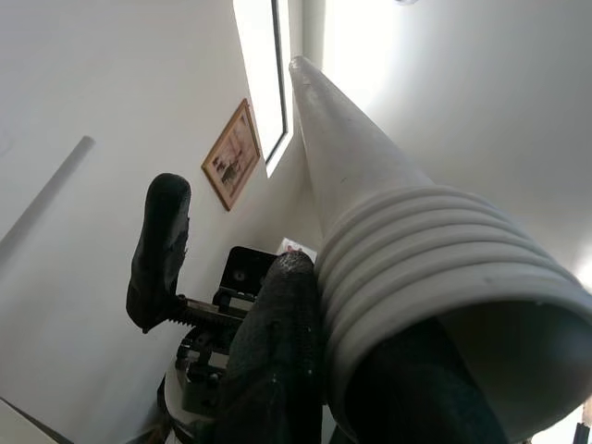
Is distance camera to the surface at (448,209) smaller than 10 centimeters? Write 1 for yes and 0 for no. 1
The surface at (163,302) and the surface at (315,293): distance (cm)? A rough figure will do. 12 centimeters
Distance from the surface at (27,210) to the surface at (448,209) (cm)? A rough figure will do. 96 centimeters
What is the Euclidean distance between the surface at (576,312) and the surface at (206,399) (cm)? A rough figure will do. 16 centimeters
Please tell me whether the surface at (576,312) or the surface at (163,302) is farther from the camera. the surface at (163,302)
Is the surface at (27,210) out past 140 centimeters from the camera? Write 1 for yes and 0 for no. 0
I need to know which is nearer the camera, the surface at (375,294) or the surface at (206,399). the surface at (375,294)
